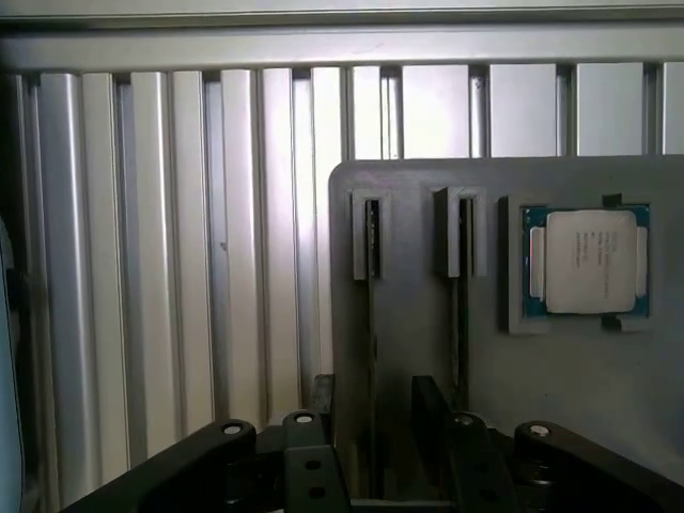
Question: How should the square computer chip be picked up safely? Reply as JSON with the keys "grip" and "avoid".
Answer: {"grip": "hold it gently by its outer edges", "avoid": "touching the contacts on its underside or squeezing hard"}

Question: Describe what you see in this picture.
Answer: A grey plate with a computer processor in a square holder and two narrow upright slots lies on a ridged metal surface. The black fingers of a gripper reach in from the bottom edge. Part of a light blue object shows at the far left.

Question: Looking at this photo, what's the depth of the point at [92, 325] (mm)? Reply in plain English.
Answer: 191 mm.

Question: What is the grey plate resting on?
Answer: The grey plate is resting on a ridged, silver metal surface.

